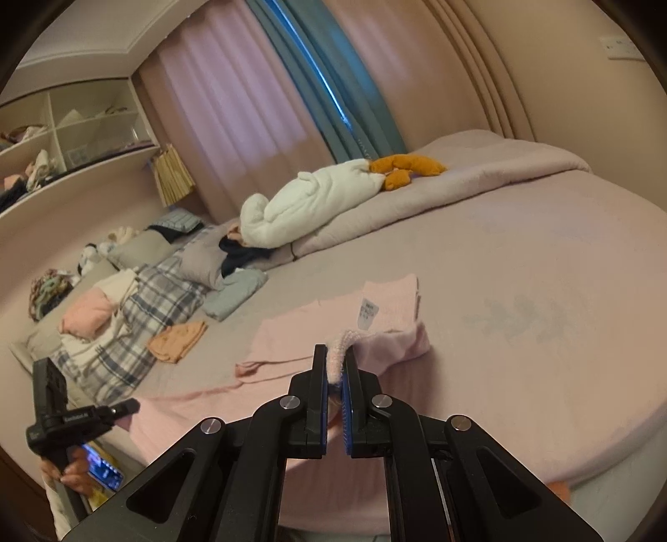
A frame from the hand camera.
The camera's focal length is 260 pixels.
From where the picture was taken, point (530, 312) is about 0.276 metres away.
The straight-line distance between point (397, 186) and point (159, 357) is 1.047 metres.
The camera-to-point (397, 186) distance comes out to 0.860 metres.
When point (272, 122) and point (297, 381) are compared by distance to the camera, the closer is point (297, 381).
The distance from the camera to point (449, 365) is 0.289 metres.
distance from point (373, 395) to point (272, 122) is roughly 1.717 metres
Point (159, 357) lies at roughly 0.729 metres from the camera.
